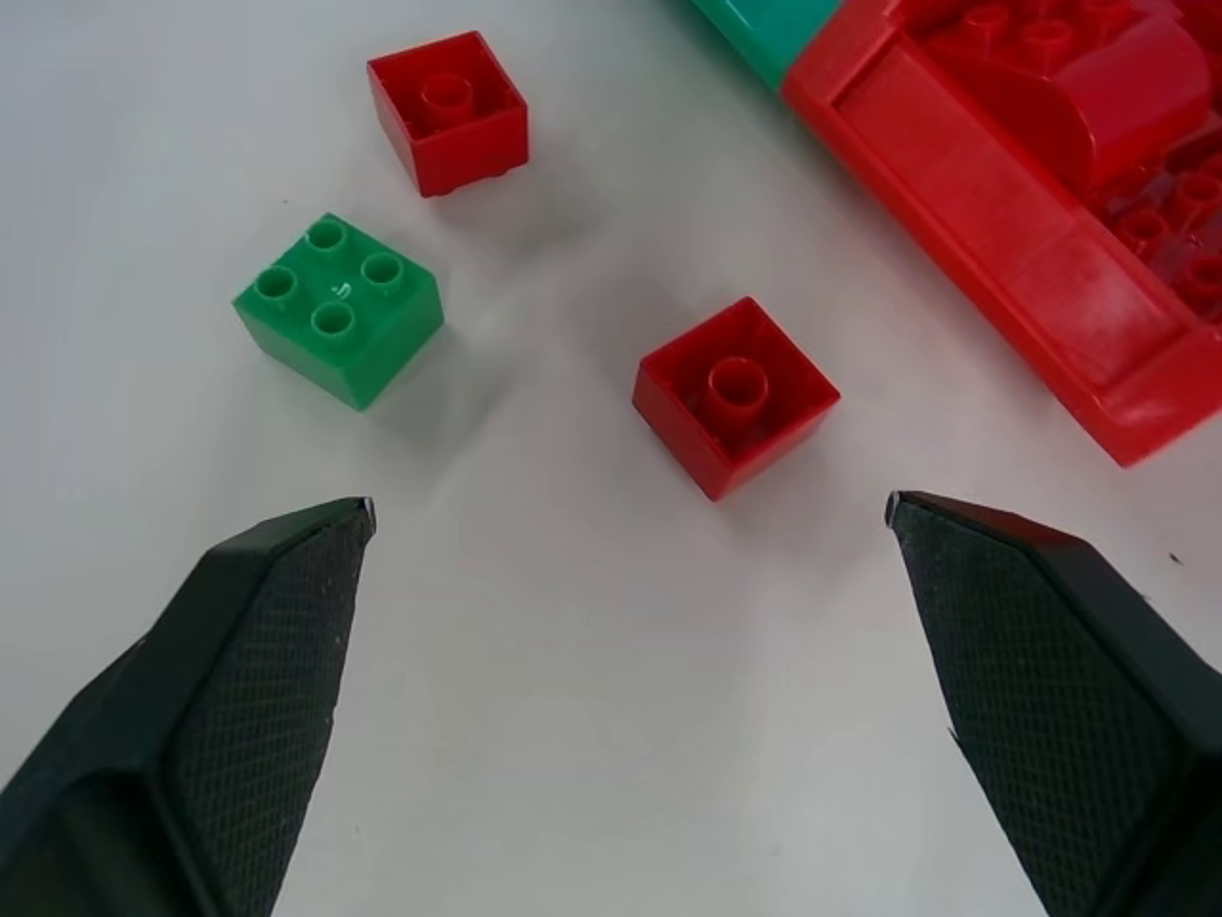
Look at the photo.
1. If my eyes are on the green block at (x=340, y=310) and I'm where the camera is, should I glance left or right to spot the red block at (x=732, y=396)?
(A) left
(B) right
B
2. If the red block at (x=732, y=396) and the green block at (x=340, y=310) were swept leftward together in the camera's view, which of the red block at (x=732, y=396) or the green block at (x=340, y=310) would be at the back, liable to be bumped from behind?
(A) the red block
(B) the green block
A
